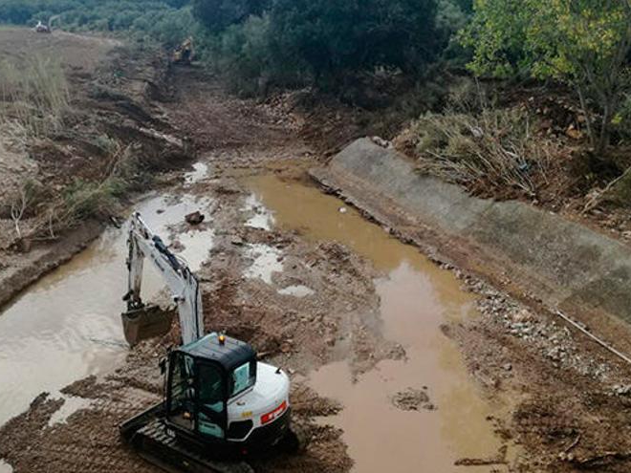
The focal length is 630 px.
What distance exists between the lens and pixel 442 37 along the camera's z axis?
31.6 m

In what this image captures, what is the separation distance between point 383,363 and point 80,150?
49.8ft

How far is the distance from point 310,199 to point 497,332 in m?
10.4

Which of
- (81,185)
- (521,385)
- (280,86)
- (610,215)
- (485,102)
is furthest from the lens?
(280,86)

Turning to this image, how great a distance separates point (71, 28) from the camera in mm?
61201

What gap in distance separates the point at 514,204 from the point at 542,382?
698 cm

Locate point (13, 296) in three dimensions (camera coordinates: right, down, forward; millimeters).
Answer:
(-7347, 1466, 15254)

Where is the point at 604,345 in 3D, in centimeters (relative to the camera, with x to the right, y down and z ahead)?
(596, 225, 1313)

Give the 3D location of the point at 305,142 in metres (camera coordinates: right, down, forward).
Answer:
(-0.46, -4.26, 28.70)

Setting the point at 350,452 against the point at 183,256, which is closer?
the point at 350,452

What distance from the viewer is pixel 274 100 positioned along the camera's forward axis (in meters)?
34.1

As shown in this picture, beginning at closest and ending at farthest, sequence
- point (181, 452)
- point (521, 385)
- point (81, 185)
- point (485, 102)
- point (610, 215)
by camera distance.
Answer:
point (181, 452) < point (521, 385) < point (610, 215) < point (81, 185) < point (485, 102)

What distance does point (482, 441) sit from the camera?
10.8 m

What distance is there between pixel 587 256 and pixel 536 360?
361 cm

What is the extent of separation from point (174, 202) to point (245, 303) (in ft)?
27.4

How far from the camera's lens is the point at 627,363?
41.2ft

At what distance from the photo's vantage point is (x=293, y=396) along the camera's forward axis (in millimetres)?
11729

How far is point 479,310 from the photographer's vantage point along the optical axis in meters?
15.1

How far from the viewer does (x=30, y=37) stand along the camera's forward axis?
49.8 metres

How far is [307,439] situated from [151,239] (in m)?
4.27

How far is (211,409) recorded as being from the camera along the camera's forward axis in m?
8.77

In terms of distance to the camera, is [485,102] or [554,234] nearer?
[554,234]

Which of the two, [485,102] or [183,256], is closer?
[183,256]
